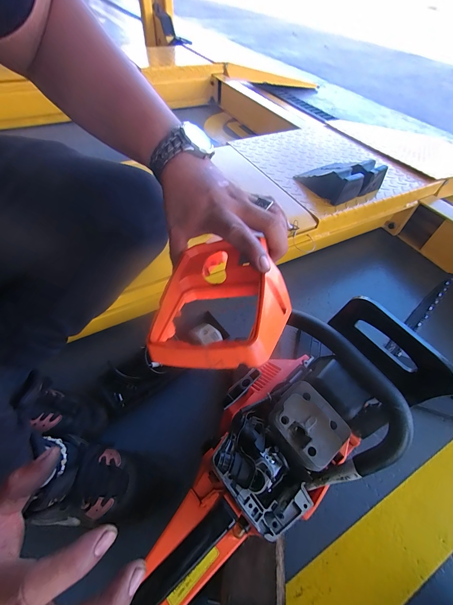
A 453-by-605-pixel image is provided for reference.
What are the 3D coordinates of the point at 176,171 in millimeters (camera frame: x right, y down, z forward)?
(-49, -130, 256)

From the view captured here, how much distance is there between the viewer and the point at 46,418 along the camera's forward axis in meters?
0.420

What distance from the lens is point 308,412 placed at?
33.9 centimetres

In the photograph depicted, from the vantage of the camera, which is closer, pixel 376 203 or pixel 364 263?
pixel 376 203

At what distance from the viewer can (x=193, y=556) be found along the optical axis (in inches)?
11.09

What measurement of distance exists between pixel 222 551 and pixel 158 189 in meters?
0.549

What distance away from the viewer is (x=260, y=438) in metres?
0.341

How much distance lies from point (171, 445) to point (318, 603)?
312 mm

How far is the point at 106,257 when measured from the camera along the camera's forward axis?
40.7cm

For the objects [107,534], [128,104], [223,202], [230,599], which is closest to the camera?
[107,534]

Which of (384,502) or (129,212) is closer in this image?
(129,212)

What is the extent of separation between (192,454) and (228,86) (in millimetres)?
1786

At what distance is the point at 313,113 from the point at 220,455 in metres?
2.055

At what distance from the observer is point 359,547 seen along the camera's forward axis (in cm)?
41.8

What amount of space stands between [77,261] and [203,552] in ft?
1.329

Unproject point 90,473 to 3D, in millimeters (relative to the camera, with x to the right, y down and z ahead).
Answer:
(-203, 255, 385)

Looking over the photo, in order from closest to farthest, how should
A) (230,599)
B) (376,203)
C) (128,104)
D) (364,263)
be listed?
(128,104), (230,599), (376,203), (364,263)

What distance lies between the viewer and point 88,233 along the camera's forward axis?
394mm

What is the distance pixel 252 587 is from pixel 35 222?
59.4 cm

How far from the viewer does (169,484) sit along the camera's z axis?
1.330 ft

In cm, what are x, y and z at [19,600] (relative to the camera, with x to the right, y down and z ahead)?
(-11.1, 15.9, 13.8)

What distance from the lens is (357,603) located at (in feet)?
1.250

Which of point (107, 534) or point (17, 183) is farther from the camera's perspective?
point (17, 183)
